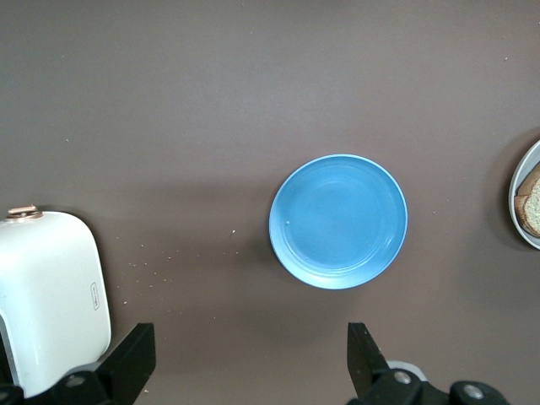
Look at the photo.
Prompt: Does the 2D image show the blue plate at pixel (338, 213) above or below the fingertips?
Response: above

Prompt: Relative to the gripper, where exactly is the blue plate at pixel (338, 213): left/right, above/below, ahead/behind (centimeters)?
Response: right 10.7, up 2.4, forward 32.0

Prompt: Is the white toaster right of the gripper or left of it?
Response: left

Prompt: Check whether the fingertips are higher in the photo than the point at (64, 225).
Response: no

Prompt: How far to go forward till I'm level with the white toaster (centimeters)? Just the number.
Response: 18.8

